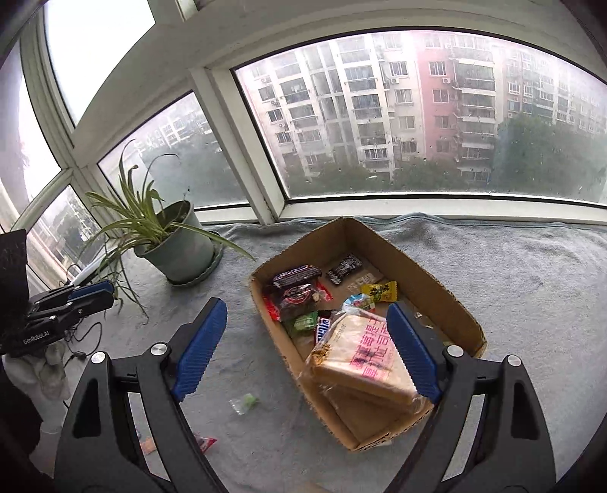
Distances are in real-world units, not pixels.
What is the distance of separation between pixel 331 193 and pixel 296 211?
0.249 ft

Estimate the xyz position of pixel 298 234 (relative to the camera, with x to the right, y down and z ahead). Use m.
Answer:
(-0.011, -0.010, 0.431)

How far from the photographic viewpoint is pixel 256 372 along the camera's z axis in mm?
266

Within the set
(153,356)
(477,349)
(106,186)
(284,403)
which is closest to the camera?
(153,356)

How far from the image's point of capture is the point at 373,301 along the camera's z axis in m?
0.281

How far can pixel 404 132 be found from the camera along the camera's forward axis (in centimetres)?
30.6

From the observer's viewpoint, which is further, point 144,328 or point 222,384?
point 144,328

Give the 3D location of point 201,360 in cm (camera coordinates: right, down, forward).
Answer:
(-4.0, 4.7, 7.6)

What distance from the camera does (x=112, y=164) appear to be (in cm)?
55.4

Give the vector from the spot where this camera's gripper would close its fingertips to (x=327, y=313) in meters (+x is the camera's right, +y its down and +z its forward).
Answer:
(0.027, 0.056, 0.153)

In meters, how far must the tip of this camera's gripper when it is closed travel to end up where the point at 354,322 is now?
0.120

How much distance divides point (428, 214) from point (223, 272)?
37.8 centimetres

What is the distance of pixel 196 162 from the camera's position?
465 millimetres

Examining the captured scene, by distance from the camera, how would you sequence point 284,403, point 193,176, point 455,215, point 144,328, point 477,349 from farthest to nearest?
point 193,176
point 144,328
point 455,215
point 284,403
point 477,349

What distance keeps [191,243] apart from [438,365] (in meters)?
0.415

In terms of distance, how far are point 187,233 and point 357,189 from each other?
1.032 feet

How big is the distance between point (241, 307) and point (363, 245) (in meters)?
0.210

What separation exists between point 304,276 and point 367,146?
22.4 cm

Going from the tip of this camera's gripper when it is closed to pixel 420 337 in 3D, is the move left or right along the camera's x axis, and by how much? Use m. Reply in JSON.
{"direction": "right", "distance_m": 0.044}

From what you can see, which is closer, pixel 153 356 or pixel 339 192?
pixel 153 356

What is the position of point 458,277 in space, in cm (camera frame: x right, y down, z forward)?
(21.3, 5.3, 27.2)

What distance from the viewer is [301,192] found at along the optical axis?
0.452 metres

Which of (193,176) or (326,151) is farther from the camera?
(193,176)

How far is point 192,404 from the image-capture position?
0.243m

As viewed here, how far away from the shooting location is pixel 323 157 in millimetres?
384

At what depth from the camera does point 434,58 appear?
204mm

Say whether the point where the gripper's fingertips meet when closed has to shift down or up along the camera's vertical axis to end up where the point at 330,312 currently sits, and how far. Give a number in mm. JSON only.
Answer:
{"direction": "down", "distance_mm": 54}
